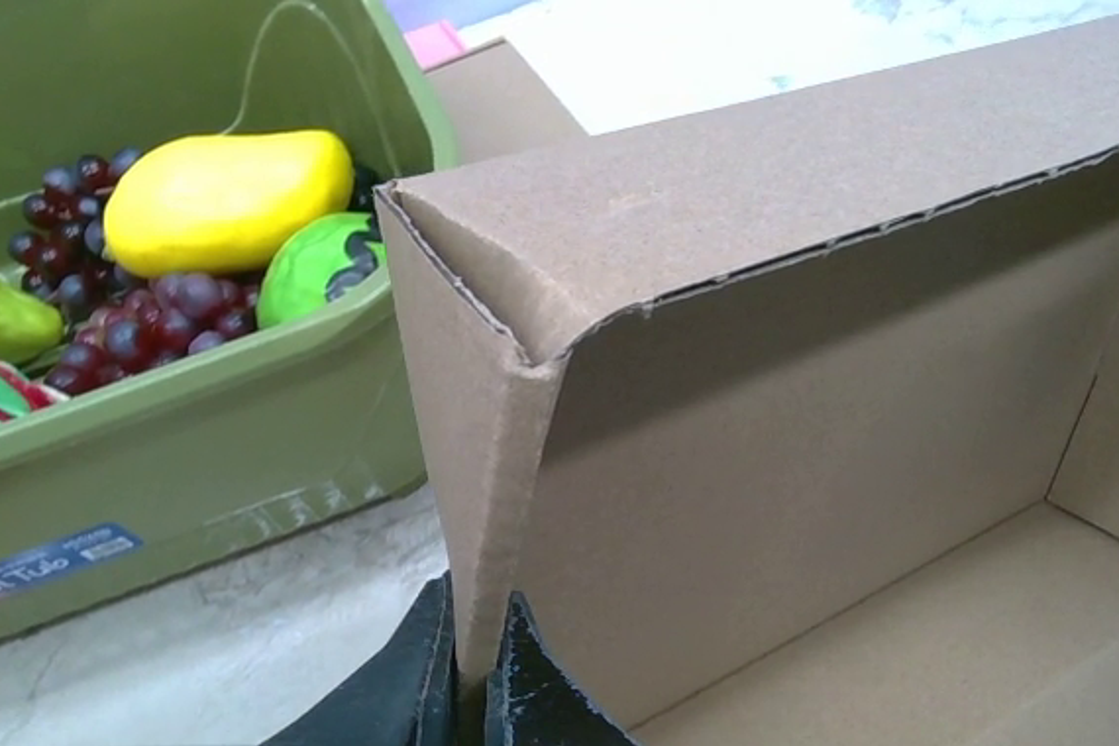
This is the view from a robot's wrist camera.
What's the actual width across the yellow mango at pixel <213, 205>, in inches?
~2.5 inches
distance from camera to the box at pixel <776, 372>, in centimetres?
~19.5 centimetres
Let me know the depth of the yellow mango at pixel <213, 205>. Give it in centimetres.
~33.9 centimetres
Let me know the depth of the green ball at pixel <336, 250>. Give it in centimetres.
~29.5 centimetres
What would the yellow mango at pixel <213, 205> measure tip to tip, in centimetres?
~10.9 centimetres
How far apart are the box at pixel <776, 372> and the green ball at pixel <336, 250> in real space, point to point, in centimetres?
~18.0 centimetres
